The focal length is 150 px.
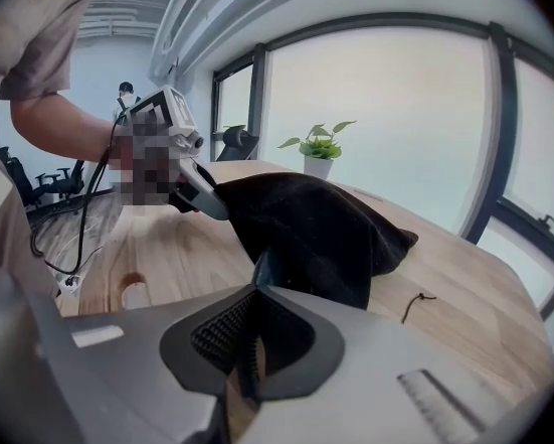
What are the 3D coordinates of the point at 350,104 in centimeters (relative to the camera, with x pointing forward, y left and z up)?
(73.0, -46.0, 69.4)

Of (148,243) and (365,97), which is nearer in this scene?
(148,243)

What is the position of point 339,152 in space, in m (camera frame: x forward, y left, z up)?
(0.470, -0.214, 0.230)

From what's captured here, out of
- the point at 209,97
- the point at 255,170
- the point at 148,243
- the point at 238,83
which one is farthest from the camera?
the point at 209,97

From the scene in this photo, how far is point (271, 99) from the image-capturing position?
3.571 feet

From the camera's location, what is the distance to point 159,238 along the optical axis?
0.602 ft

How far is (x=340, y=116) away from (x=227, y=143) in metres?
0.83

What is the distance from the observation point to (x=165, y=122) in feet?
0.44

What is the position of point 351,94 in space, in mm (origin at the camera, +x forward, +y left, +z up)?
(698, -467, 749)

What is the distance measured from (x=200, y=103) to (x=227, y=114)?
0.44m

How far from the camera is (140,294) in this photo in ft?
0.36

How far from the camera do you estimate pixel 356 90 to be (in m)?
0.67

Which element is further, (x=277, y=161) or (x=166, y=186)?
(x=277, y=161)

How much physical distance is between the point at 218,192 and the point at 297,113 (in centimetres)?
114.4

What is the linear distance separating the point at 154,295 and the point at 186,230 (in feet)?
0.38

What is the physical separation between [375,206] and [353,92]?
77.3 centimetres

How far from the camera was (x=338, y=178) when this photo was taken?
0.96 m

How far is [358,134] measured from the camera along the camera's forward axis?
77.6cm

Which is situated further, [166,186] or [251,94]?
[251,94]

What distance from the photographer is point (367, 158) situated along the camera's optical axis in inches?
31.22

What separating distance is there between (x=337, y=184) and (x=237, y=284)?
594mm

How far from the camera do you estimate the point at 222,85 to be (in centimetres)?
140.0

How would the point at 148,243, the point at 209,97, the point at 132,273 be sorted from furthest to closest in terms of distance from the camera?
the point at 209,97, the point at 148,243, the point at 132,273
